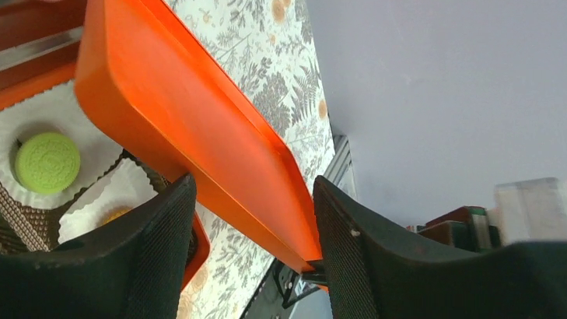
If I drag the green cookie at (47, 163) straight toward the lid at (185, 117), which way does it move in the image, right or left? Return JSON. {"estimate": "right"}
To start with the leftmost of the two items in the image, which should the arm pick up, the green cookie at (47, 163) or the lid at (185, 117)? Return JSON. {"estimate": "the green cookie"}
